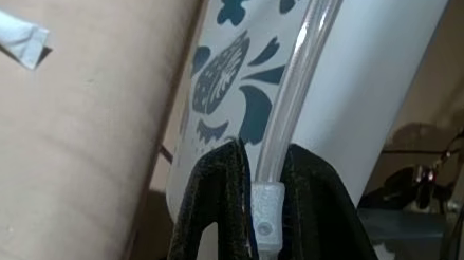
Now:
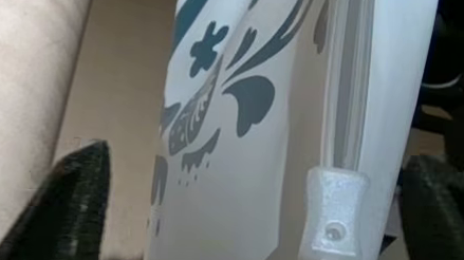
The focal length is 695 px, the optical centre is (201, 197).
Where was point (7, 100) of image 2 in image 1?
[129, 37]
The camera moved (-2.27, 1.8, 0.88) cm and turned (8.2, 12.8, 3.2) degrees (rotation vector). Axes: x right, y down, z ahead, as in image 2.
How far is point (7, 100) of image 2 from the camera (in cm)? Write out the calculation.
In image 1: (129, 37)
Lens distortion: small
Corrected for the turn = (129, 37) rotated by (-8.2, -12.8, -3.2) degrees = (-38, 143)
Shift in x = -38 − 7 = -45 px
Pixels from centre = -38 − 201 = -239 px
Depth = (focal length × move right − pixels from centre × move ahead) ÷ shift = (695 × (-2.27) − (-239) × 0.88) ÷ (-45) = (-1577.65 − (-210.32)) ÷ (-45) = -1367.33 ÷ (-45) = 30.4 cm
